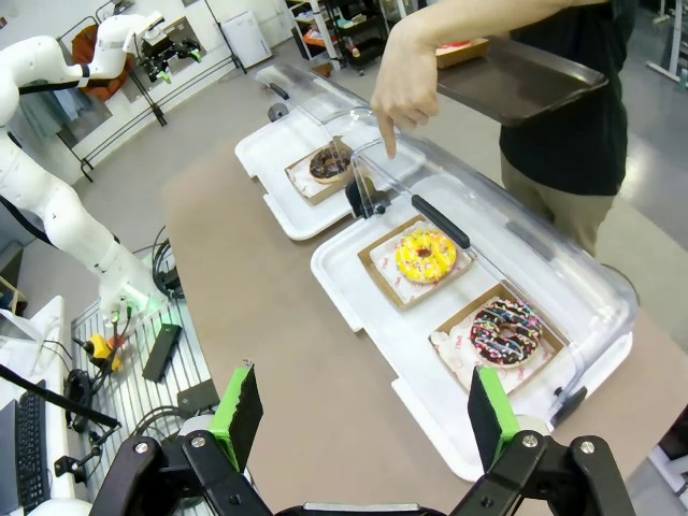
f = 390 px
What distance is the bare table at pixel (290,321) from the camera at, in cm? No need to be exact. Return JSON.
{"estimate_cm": 63}

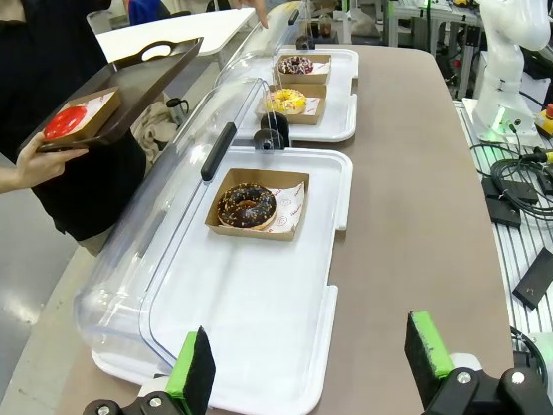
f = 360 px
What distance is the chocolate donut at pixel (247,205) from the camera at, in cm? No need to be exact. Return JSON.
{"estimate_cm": 56}

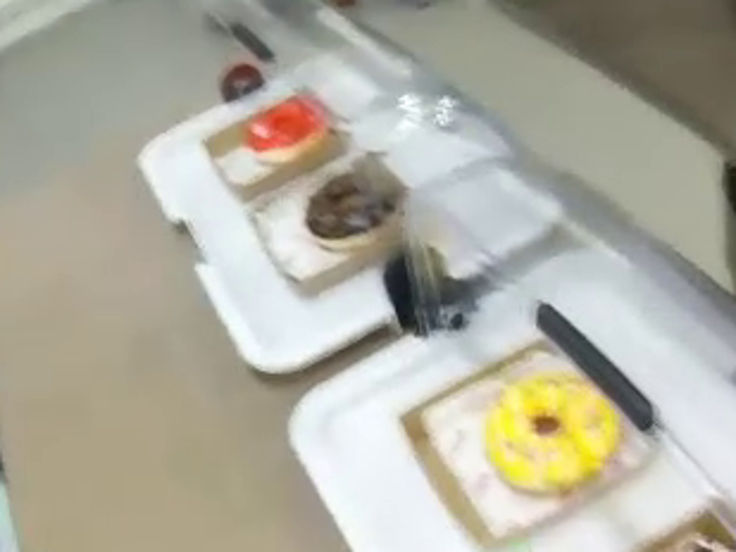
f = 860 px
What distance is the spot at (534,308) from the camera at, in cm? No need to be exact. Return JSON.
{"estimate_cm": 68}

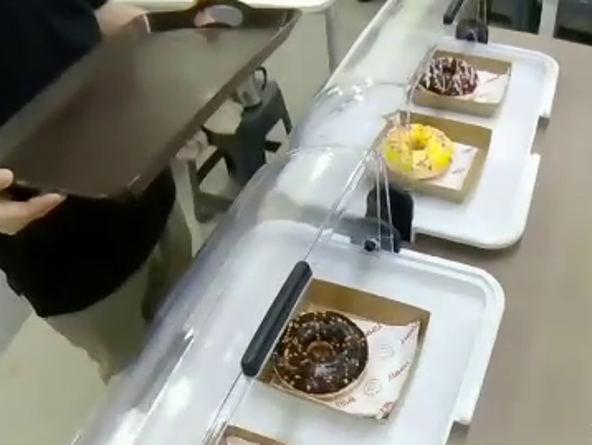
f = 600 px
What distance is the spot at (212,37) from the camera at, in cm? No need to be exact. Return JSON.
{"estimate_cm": 78}

